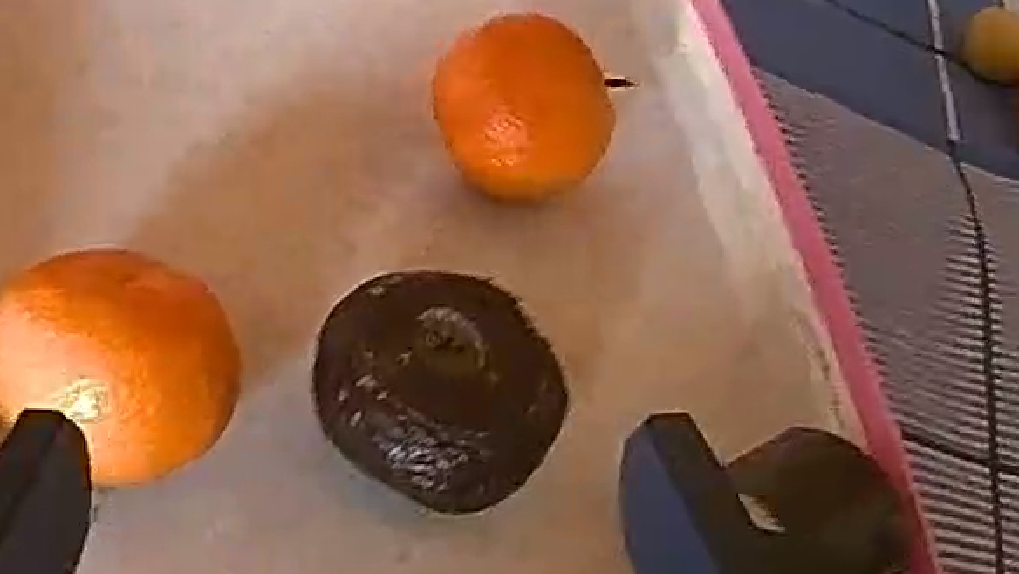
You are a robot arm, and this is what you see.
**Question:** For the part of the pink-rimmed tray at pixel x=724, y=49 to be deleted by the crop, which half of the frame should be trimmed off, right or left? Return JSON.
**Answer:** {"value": "right"}

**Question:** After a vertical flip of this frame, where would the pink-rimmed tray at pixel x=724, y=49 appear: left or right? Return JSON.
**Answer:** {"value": "right"}

